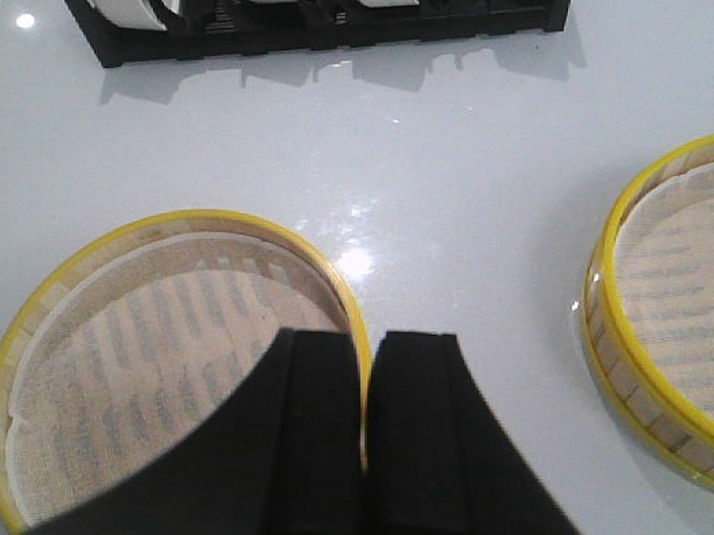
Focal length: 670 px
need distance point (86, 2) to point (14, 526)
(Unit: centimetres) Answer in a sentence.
The direct distance between point (86, 2) and point (14, 526) works out to 39.4 cm.
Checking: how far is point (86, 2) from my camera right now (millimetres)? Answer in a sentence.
Looking through the camera, point (86, 2) is about 538 mm away.
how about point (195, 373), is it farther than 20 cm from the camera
Yes
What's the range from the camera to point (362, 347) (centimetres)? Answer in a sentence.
Point (362, 347) has a depth from the camera of 38.4 cm.
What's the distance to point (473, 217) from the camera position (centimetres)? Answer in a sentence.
From the viewpoint of this photo, point (473, 217) is 48.7 cm away.
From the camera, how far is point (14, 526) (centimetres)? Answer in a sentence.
The estimated depth of point (14, 526) from the camera is 35.8 cm.
